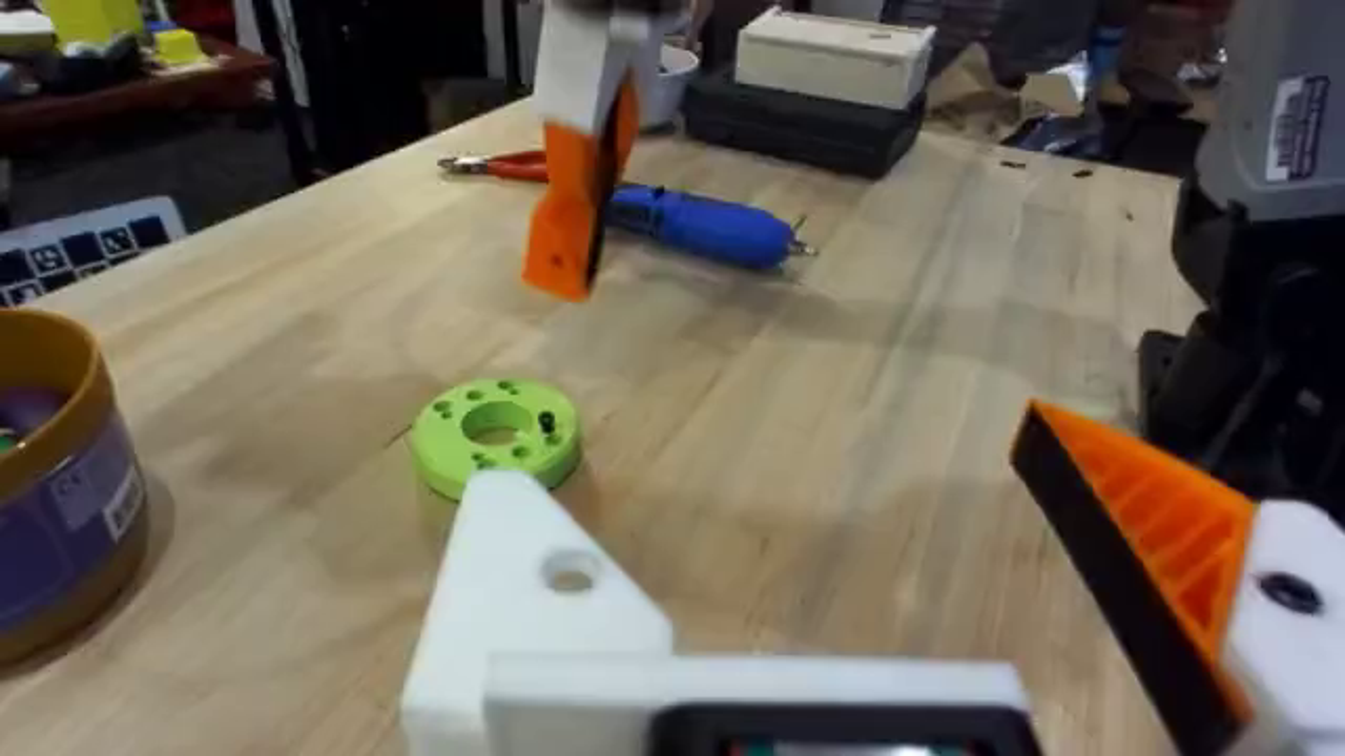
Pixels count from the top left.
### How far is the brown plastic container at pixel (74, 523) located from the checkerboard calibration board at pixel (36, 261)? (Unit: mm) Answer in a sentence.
My estimate is 1312 millimetres.

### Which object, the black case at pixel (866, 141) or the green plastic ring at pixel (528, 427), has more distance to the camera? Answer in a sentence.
The black case is further.

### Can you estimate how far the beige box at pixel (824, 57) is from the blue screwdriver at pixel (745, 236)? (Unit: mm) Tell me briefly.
Around 314 millimetres.

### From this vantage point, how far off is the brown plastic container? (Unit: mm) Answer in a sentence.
Its depth is about 296 millimetres.

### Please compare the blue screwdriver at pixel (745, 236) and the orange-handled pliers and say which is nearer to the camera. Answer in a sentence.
The blue screwdriver is nearer the lens.

